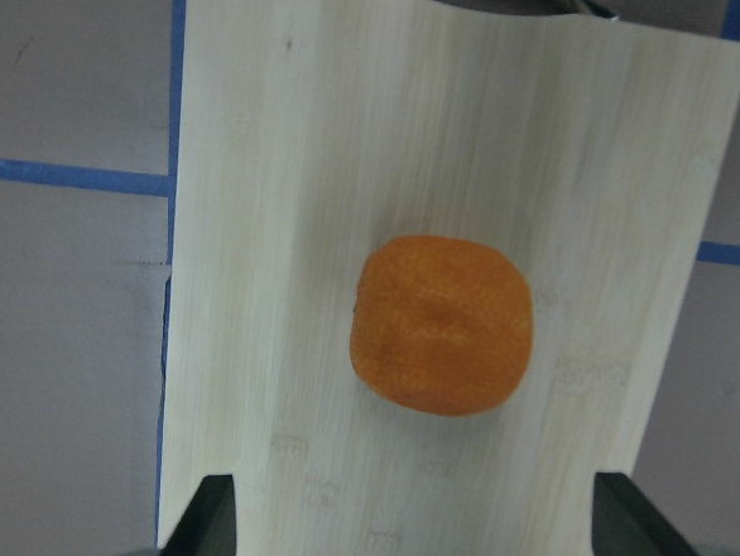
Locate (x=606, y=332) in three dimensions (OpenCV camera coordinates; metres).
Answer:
(0.098, 0.023, 0.242)

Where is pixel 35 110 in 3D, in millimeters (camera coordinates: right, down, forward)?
(-129, -65, 223)

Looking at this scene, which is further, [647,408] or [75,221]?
[647,408]

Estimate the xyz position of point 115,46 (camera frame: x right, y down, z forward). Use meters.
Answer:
(-0.094, -0.086, 0.215)

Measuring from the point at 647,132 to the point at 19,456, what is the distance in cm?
30.3

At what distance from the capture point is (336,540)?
26.6cm

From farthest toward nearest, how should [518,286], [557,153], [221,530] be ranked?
1. [557,153]
2. [518,286]
3. [221,530]

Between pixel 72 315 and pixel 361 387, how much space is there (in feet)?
0.417

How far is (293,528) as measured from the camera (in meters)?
0.264

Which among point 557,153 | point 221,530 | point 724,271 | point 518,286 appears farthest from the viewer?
point 724,271

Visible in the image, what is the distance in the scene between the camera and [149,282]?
242 millimetres

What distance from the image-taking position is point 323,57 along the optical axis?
0.670 ft

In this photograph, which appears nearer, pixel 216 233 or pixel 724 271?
pixel 216 233

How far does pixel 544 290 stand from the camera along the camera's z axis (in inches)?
9.16

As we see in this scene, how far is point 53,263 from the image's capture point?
24.1 centimetres

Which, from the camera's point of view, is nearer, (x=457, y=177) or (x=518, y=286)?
(x=518, y=286)

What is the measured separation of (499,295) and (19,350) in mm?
207

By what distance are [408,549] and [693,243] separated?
0.181 metres

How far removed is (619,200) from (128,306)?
0.203 metres

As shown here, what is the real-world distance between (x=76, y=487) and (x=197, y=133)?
0.180 meters

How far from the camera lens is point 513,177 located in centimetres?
21.9

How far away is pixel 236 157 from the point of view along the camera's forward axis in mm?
215

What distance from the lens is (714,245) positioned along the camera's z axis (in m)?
0.239
